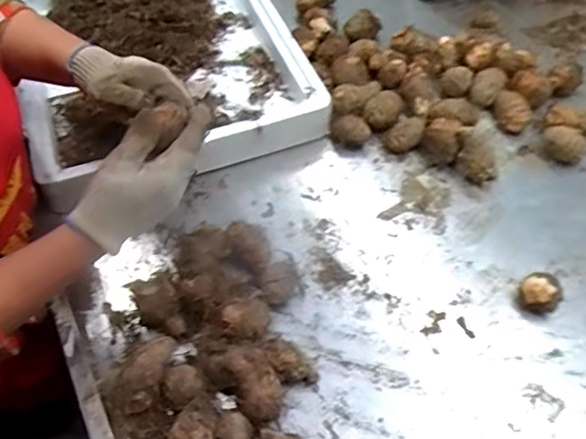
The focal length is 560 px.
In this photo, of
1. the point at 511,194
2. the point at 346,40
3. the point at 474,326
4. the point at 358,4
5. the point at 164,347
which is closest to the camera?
the point at 164,347

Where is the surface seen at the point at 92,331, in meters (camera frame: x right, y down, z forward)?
(-0.222, 0.124, 0.602)

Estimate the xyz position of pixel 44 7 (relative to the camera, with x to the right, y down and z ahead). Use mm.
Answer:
(-395, -340, 858)

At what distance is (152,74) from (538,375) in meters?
0.496

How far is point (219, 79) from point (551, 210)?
0.473 m

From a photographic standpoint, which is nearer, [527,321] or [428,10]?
[527,321]

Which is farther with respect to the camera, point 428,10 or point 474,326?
point 428,10

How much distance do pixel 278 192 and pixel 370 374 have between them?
0.831 feet

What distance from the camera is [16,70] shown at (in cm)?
64.6

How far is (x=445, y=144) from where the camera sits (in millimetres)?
711

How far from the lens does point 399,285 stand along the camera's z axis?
64.8 centimetres

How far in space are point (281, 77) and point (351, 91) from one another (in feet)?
0.363

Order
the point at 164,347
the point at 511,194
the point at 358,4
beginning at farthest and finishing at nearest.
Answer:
the point at 358,4 > the point at 511,194 > the point at 164,347

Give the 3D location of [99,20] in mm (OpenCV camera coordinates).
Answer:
(-289, -298, 811)

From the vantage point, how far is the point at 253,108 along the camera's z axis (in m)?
0.756

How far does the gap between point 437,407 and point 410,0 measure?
667mm

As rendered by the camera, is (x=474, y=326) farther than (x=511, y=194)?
No

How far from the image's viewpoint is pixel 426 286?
64.9cm

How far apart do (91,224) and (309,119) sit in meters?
0.347

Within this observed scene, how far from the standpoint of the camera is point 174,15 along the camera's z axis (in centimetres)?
83.6

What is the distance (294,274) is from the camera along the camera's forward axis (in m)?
0.636

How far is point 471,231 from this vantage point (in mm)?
690

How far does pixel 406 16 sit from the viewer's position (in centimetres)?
92.9
